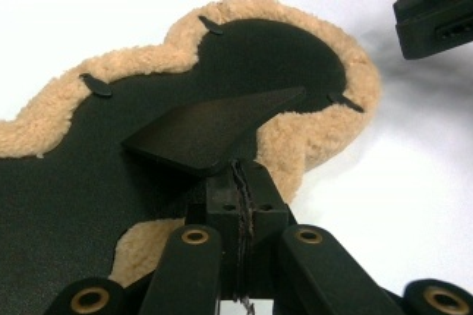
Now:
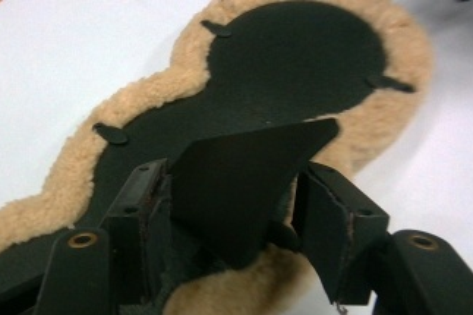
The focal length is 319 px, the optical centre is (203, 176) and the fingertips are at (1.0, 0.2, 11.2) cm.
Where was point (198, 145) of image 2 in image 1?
[176, 110]
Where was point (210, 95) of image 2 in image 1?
[194, 77]
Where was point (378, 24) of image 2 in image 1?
[344, 56]
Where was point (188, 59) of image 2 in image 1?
[181, 41]
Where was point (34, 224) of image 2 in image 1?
[2, 145]
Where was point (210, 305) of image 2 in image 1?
[163, 241]
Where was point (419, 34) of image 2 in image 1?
[373, 71]
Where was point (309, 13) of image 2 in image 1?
[291, 35]
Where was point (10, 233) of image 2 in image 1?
out of view
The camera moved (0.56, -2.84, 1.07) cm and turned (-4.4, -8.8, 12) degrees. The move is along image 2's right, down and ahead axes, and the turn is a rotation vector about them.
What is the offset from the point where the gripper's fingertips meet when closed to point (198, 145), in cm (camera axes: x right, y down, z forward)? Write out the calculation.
Same point in image 1: (176, 110)
Lens distortion: small
Corrected for the turn = (176, 110) rotated by (4.4, 8.8, -12) degrees = (209, 87)
Shift in y = 87 − 145 = -58 px
Pixels from centre = 87 − 176 = -89 px
Depth = (focal length × move down − pixels from centre × move ahead) / shift = (319 × (-2.84) − (-89) × 1.07) / (-58) = (-905.96 − (-95.23)) / (-58) = -810.73 / (-58) = 14.0 cm
Right of the camera = (x − centre x) × depth / focal length = (198 − 203) × 14.0 / 319 = -0.2 cm
Down from the camera = (y − centre y) × depth / focal length = (145 − 176) × 14.0 / 319 = -1.4 cm
Offset = (right, down, depth) − fingertips = (-0.2, -1.4, 14.0) − (1.0, 0.2, 11.2) = (-1.2, -1.6, 2.8) cm
If I closed now, would that point be between the fingertips? no
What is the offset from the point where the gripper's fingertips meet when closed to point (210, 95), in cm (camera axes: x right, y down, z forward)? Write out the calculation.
Same point in image 1: (194, 77)
Lens distortion: small
Corrected for the turn = (194, 77) rotated by (4.4, 8.8, -12) degrees = (220, 48)
Shift in y = 48 − 95 = -47 px
Pixels from centre = 48 − 176 = -128 px
Depth = (focal length × move down − pixels from centre × move ahead) / shift = (319 × (-2.84) − (-128) × 1.07) / (-47) = (-905.96 − (-136.96)) / (-47) = -769 / (-47) = 16.4 cm
Right of the camera = (x − centre x) × depth / focal length = (210 − 203) × 16.4 / 319 = 0.4 cm
Down from the camera = (y − centre y) × depth / focal length = (95 − 176) × 16.4 / 319 = -4.2 cm
Offset = (right, down, depth) − fingertips = (0.4, -4.2, 16.4) − (1.0, 0.2, 11.2) = (-0.6, -4.4, 5.2) cm
If I closed now, would that point be between the fingertips? no
